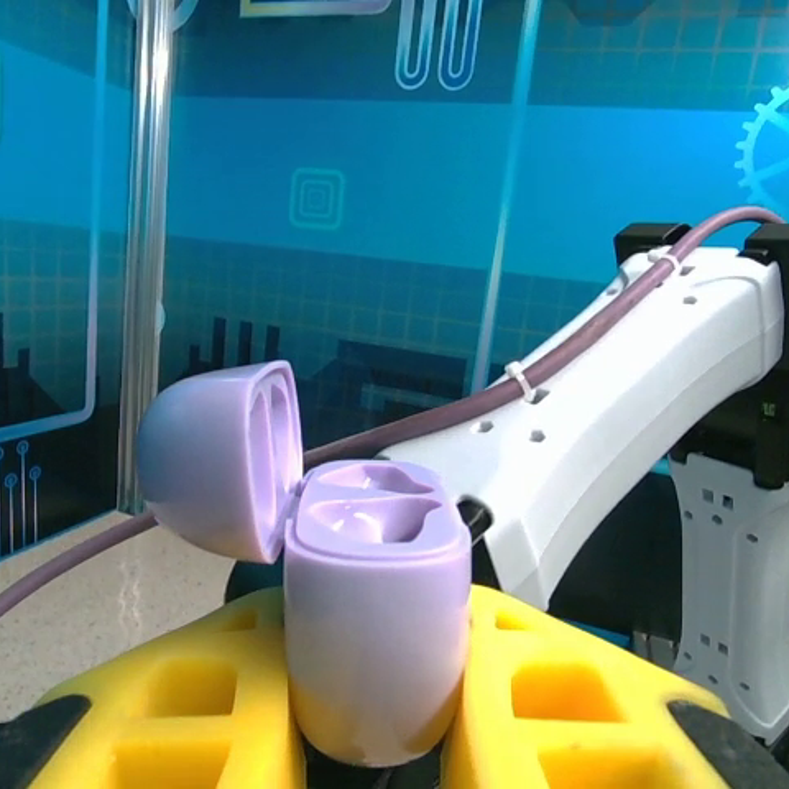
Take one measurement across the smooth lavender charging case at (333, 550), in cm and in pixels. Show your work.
Physical size ≈ 4.6 cm
Opposite edges: (213, 373), (449, 721)
Apparent size = √((449 - 213)² + (721 - 373)²) = 420 px
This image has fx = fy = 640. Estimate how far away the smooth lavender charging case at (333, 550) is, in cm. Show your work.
Depth = focal length × physical size / apparent size = 640 × 4.6 / 420 = 7.0 cm
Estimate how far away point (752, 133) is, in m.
0.653
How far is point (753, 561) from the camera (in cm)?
33.6
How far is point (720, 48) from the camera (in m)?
0.651
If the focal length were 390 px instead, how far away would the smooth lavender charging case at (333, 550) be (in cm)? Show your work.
Depth = focal length × physical size / apparent size = 390 × 4.6 / 420 = 4.3 cm
